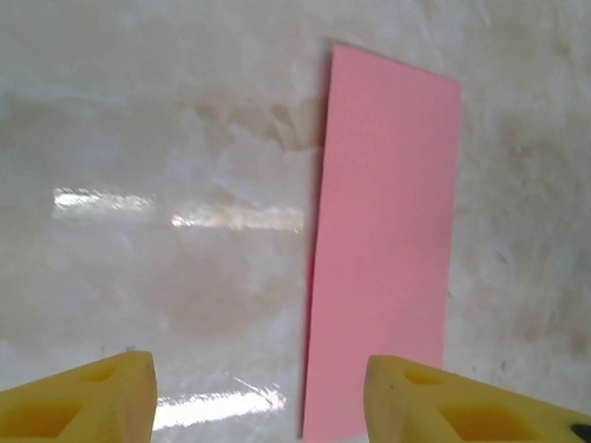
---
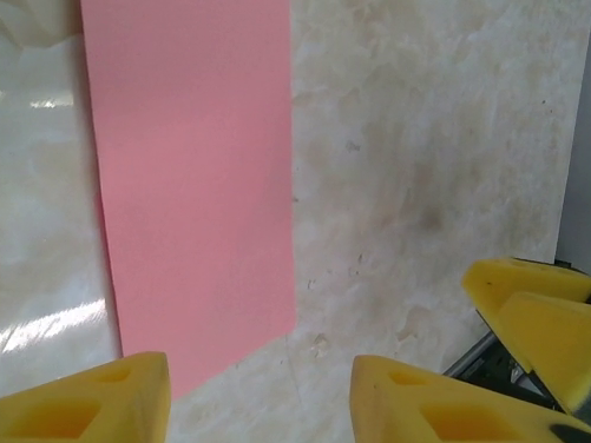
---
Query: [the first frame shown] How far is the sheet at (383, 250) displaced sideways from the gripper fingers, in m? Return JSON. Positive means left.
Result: {"left_m": -0.064}
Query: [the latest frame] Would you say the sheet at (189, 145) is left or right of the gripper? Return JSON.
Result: {"result": "left"}
